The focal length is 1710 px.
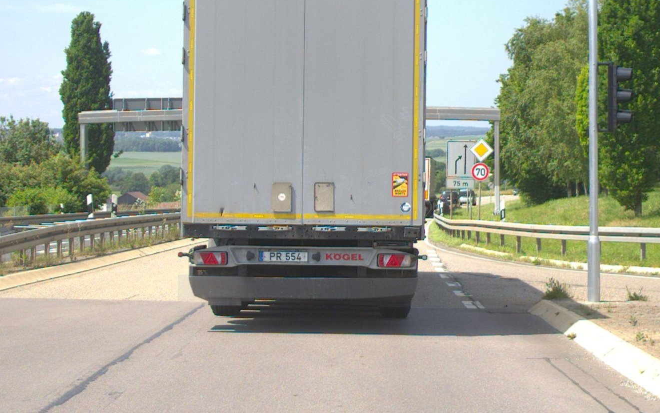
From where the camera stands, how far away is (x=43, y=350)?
15.9 m

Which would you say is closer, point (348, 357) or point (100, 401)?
point (100, 401)

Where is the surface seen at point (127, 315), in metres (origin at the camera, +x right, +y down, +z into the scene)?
(-2.40, 1.28, 20.31)

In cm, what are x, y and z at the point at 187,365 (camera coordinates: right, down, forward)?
(-123, 136, 1471)

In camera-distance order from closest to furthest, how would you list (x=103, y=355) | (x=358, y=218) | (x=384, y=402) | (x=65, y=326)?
(x=384, y=402) < (x=103, y=355) < (x=358, y=218) < (x=65, y=326)

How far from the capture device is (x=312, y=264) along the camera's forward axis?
1756 cm

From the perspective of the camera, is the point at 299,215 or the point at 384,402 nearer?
the point at 384,402

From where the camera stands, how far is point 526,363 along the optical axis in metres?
15.3

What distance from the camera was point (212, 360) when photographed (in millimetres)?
15256

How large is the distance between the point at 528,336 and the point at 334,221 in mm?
2603

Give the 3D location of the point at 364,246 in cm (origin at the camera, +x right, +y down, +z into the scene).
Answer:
(42, 48, 2084)

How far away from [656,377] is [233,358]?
386cm

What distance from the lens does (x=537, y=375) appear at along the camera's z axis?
14198 mm

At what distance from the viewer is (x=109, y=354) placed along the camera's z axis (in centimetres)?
1560

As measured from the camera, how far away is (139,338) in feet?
56.6

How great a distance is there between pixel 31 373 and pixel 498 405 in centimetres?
399

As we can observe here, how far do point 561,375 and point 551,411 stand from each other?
8.03ft

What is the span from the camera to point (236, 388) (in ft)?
43.0

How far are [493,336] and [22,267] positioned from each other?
11.5 m

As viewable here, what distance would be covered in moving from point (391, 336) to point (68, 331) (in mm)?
3353

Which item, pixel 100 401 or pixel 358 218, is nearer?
pixel 100 401

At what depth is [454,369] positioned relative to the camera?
48.0ft

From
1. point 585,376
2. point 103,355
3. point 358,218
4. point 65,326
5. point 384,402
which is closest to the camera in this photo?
point 384,402
